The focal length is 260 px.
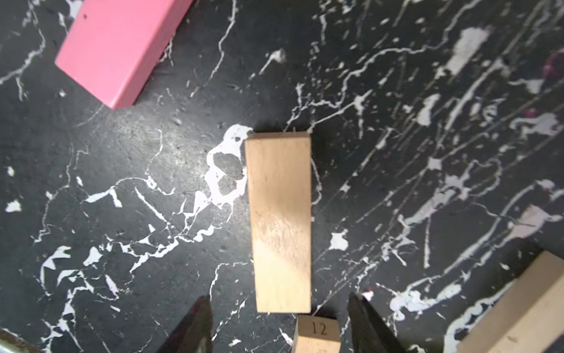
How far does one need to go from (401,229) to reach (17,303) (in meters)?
0.234

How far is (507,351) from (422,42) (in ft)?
0.520

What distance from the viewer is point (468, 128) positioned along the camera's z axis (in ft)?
0.396

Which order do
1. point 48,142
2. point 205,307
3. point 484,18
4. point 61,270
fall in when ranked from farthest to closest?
point 61,270 → point 48,142 → point 484,18 → point 205,307

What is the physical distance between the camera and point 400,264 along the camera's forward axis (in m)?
0.146

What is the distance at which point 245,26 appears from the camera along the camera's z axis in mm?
109

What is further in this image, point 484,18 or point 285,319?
point 285,319

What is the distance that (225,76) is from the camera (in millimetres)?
117

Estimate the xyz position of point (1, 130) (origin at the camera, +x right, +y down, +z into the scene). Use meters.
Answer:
(-0.141, -0.022, 0.129)

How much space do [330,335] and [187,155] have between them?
0.121 m

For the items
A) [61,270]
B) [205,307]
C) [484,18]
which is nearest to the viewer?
[205,307]

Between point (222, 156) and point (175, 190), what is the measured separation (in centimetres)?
3.1

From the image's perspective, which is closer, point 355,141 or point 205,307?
point 205,307

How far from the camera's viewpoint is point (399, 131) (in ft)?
0.401

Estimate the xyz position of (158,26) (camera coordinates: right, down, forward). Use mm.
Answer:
(-48, -55, 98)

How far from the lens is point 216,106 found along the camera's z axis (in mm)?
121

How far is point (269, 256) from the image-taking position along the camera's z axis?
0.426 feet

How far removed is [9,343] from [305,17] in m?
0.267

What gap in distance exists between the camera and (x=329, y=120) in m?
0.121

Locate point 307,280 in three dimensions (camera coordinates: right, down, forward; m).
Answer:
(0.013, 0.048, 0.134)

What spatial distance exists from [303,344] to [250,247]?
5.9 centimetres

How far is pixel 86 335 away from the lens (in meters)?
0.172
